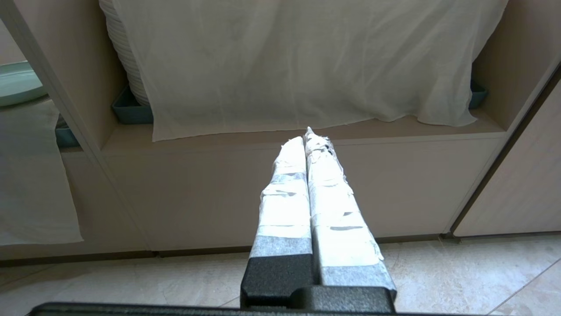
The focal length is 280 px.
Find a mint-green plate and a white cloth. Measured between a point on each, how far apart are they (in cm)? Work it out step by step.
Mint-green plate: at (22, 89), depth ≈ 51.6 cm
White cloth: at (256, 65), depth ≈ 52.0 cm
Offset in the image plane ≈ 43.6 cm
Depth offset = 52.0 − 51.6 = 0.4 cm
Distance = √(offset in the image plane² + depth offset²) = √(43.6² + 0.4²) = 43.6 cm
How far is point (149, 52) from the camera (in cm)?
48.9
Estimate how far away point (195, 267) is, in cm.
76.3
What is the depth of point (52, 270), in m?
0.780
